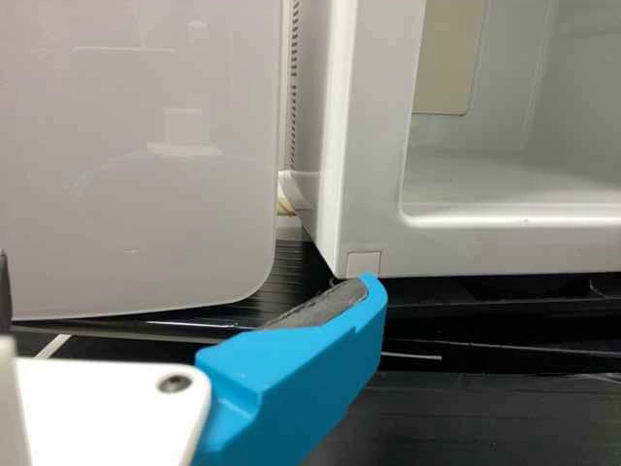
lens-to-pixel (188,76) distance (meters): 0.228
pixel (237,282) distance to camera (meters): 0.278
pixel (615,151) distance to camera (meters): 0.411
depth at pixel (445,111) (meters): 0.505
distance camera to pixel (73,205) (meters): 0.244
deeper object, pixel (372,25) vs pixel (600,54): pixel (600,54)
